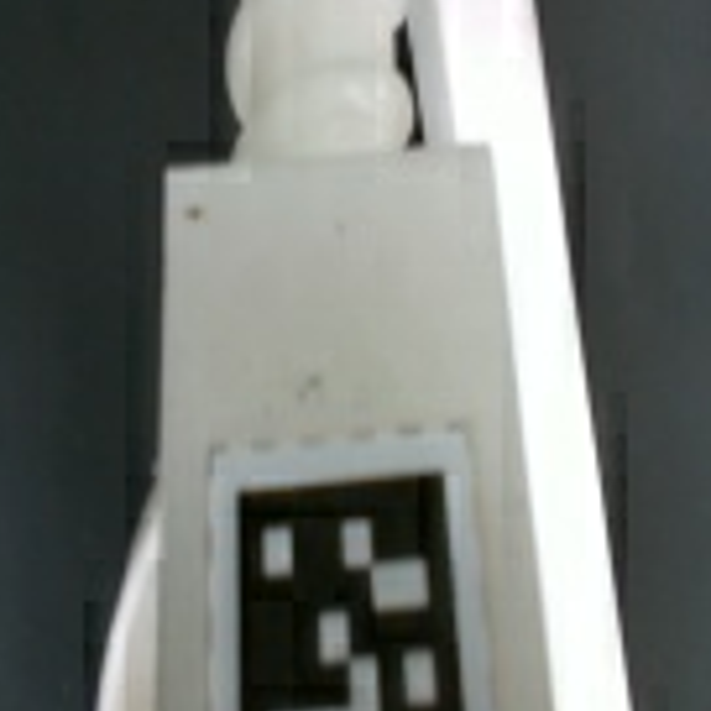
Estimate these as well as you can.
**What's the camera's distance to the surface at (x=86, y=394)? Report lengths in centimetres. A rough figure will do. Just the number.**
20

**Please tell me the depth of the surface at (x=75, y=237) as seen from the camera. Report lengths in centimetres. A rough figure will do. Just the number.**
20

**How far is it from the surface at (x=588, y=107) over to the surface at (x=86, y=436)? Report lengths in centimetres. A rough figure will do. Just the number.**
13

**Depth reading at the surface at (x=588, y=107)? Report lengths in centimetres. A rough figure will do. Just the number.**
21

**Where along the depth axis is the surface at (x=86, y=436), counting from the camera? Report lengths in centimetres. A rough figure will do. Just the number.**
20

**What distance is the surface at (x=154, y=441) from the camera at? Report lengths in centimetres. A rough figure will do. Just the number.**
20

